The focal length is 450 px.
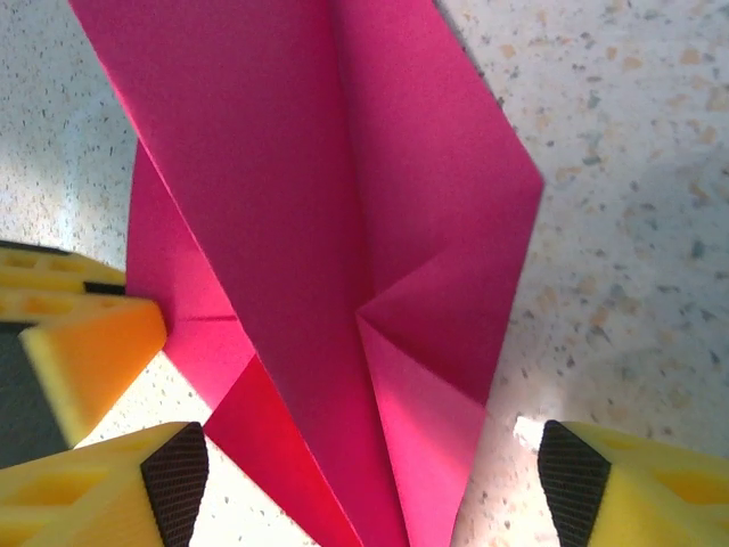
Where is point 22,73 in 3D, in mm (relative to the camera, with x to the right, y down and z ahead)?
(-191, -114, 246)

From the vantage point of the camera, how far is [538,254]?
10.1 cm

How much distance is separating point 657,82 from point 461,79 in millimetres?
39

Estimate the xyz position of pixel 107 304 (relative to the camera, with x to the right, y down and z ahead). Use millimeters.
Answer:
(-73, 8, 125)

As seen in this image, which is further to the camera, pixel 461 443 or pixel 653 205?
pixel 461 443

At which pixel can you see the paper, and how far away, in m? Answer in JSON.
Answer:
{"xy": [342, 228], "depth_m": 0.112}

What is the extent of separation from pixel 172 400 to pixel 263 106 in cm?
15.1

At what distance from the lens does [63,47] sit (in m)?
0.22

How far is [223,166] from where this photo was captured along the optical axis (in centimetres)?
9.0

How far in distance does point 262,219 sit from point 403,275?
0.124 feet

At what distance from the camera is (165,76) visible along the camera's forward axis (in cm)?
8.3

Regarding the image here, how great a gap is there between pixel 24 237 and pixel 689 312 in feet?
1.09

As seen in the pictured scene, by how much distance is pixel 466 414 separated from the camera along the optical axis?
0.350ft

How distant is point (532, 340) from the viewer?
0.341 feet

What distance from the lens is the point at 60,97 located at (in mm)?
224

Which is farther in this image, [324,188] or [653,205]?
[324,188]

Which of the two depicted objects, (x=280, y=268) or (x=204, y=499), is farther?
(x=204, y=499)

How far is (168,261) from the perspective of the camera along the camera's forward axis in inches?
5.41
